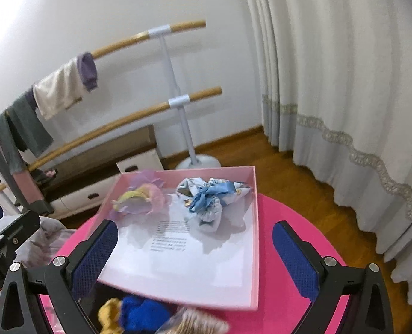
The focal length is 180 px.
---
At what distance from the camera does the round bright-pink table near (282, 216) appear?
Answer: 0.30 m.
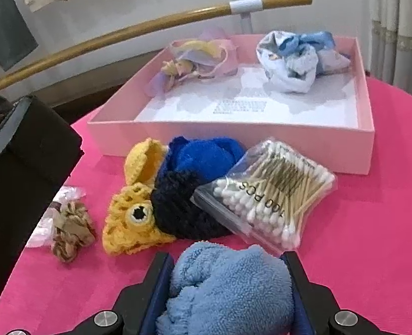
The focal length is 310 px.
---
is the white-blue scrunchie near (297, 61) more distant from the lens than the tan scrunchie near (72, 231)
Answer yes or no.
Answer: Yes.
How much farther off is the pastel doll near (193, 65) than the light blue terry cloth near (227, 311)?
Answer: 0.33 m.
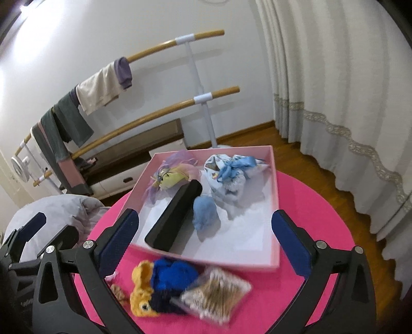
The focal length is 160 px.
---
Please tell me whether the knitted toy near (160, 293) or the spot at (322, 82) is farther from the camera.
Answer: The spot at (322, 82).
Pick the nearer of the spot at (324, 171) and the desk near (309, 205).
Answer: The desk near (309, 205).
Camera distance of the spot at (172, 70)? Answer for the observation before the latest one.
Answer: 0.43 m.
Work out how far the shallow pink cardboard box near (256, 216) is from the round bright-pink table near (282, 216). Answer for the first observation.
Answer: 0.06 m.
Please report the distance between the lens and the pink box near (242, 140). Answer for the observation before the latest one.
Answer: 0.28 m.
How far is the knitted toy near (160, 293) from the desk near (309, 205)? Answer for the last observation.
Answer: 0.29 m.
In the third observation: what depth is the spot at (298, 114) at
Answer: 1.21 m.
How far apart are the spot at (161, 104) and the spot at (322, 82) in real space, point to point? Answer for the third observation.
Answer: 1.42 m.
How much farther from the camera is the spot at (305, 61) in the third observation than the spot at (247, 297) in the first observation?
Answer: 0.56 m.
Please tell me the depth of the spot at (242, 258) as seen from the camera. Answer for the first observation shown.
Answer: 0.26 m.
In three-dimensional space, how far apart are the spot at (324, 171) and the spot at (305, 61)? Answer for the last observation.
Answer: 0.94 m.
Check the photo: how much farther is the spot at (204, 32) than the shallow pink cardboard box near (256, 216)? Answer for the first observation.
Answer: 0.92 m.
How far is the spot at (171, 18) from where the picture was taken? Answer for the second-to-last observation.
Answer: 1.19 m.
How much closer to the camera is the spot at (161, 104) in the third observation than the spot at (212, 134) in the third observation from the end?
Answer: 0.40 m.
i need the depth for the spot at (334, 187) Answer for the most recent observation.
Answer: 0.98 m.
